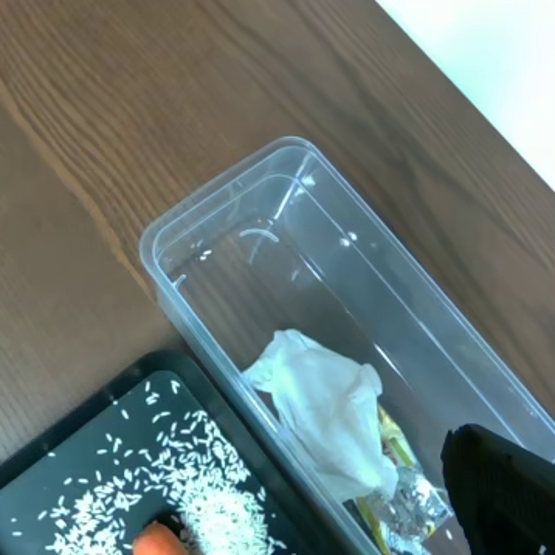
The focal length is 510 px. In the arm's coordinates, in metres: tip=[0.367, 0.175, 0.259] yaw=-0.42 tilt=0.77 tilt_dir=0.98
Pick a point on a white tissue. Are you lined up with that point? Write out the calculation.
White tissue: at (323, 386)
Going straight down, the gripper lands at: (142, 435)
Gap right in the picture ≈ 0.119 m
Gap up in the picture ≈ 0.033 m
Picture right, in the arm's axes = (cos(yaw), sin(yaw)) = (cos(-0.42), sin(-0.42)) = (0.913, -0.408)
Picture up, in the arm's axes = (-sin(yaw), cos(yaw)) = (0.408, 0.913)
Move = gap right × picture right + gap up × picture up = 0.119 × (0.913, -0.408) + 0.033 × (0.408, 0.913) = (0.122, -0.018) m
Goal = tip + move = (0.367, 0.175) + (0.122, -0.018) = (0.489, 0.157) m
Length of the move = √(0.122² + (-0.018)²) = 0.123 m
Lined up (within 0.02 m)? 0.123 ≥ 0.02, so no
